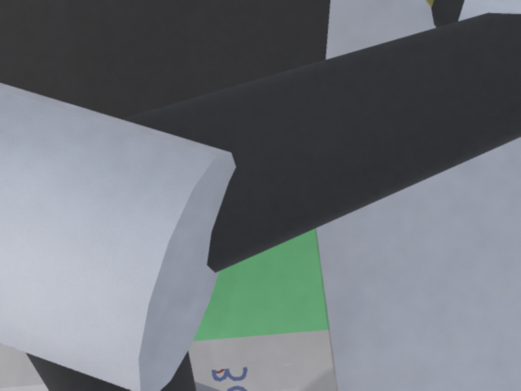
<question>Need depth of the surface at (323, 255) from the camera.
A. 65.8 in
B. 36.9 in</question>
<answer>A.</answer>
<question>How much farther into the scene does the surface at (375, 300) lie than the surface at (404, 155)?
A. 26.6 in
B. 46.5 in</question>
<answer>B.</answer>
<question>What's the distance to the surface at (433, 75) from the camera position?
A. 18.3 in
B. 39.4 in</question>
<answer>A.</answer>
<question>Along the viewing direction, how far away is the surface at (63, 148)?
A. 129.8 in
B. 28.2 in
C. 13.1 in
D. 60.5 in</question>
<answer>C.</answer>
